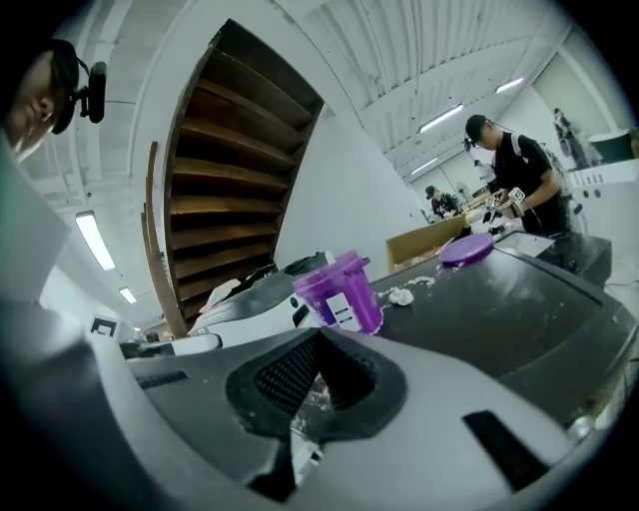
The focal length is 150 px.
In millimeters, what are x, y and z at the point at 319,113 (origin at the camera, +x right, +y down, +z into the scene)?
(9, -1519, 1283)

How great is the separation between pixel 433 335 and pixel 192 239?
147.7 cm

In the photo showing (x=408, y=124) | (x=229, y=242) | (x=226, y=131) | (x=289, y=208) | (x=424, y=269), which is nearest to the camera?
(x=424, y=269)

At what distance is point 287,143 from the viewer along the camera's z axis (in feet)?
4.39

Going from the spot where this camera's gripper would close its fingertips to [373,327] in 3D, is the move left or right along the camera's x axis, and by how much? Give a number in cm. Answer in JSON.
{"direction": "right", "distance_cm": 11.6}

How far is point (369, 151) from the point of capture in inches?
51.42

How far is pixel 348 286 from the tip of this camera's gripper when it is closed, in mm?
169

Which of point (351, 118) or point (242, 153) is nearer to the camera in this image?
point (242, 153)

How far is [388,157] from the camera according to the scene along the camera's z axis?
10.193 ft

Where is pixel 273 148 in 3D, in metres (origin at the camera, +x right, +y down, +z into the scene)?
(-0.452, -1.028, 1.266)

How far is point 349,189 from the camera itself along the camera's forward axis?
4.673 ft

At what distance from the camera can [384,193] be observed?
1.31 metres

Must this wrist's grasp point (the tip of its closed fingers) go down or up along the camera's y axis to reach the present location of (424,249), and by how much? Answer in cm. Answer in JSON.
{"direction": "up", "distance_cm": 7.7}

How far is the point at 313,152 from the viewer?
1464 millimetres

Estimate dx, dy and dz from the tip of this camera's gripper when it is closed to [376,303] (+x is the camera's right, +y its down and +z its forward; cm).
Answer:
(13.0, 5.6, 19.3)

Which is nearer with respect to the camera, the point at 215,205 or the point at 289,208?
the point at 215,205

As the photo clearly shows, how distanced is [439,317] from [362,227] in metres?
1.33

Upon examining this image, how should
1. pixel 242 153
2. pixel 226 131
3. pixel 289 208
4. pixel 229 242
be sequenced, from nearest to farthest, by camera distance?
pixel 226 131, pixel 242 153, pixel 229 242, pixel 289 208

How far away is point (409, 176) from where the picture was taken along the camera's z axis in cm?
403.0

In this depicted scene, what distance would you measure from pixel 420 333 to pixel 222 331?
2.055ft

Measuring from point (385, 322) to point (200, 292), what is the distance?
165.5 centimetres

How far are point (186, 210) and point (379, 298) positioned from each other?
1.28 metres

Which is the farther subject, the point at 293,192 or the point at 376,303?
the point at 293,192

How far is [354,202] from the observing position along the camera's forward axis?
56.38 inches

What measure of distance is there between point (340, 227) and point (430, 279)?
1259 millimetres

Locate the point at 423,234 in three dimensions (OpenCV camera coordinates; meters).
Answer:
(0.655, -0.117, 0.826)

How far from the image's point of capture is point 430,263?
0.41m
